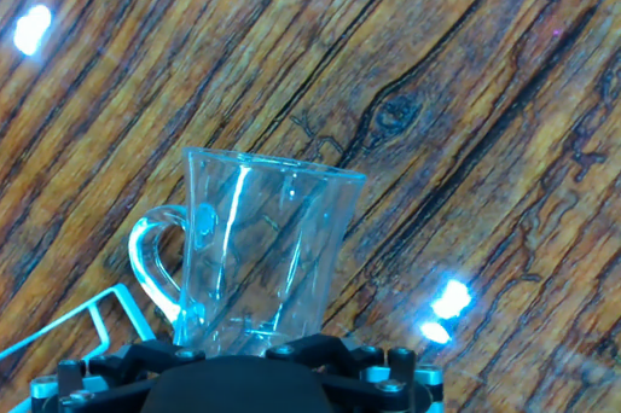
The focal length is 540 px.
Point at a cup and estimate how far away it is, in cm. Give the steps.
Location: (262, 219)
Edge pixels: (139, 221), (330, 278)
Span in pixels = sqrt((330 - 139)**2 + (278 - 221)**2) = 199 px
True span ~ 11.0 cm
Distance from the camera = focal length * true span / span in pixels = 540 * 11.0 / 199 = 29.8 cm
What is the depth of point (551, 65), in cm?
29.4
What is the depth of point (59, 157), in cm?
33.2
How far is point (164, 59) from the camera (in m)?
0.321
